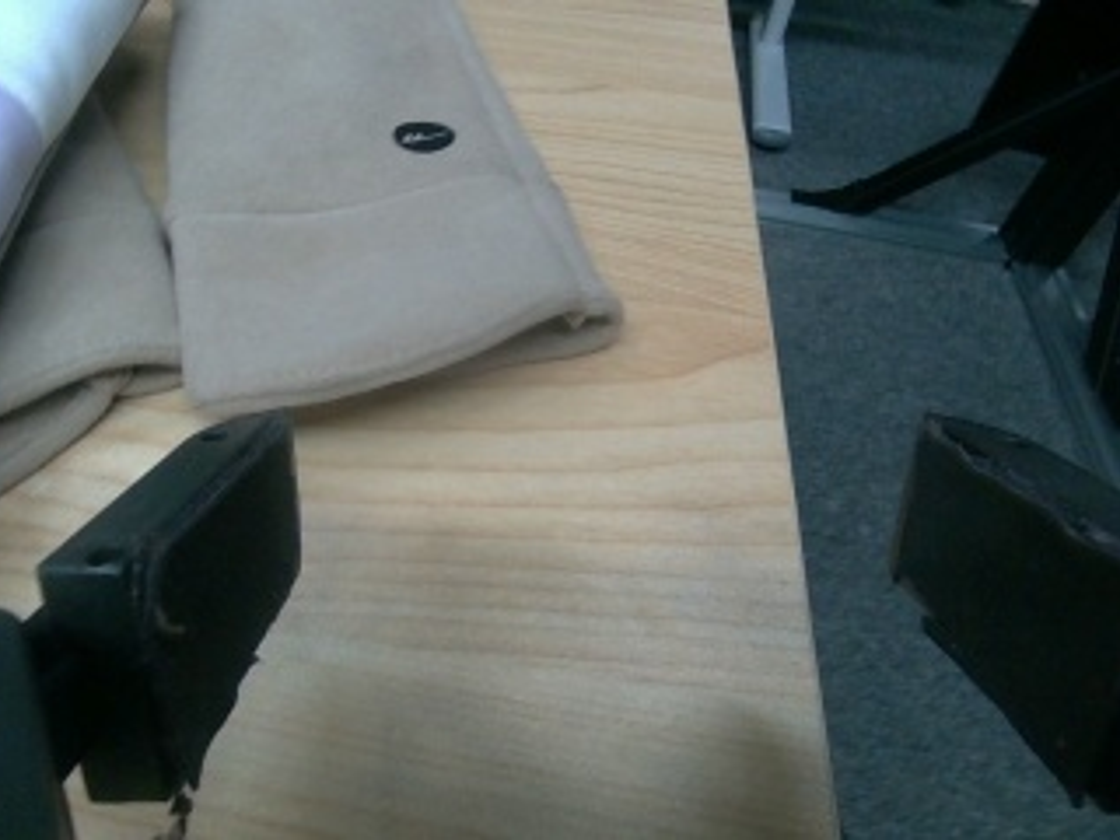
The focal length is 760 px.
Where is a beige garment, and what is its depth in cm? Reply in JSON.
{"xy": [379, 257], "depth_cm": 15.2}
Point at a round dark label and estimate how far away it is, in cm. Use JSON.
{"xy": [421, 138], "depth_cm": 18.0}
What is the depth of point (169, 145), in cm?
17.3
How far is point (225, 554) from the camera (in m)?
0.08
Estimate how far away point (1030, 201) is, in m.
1.07
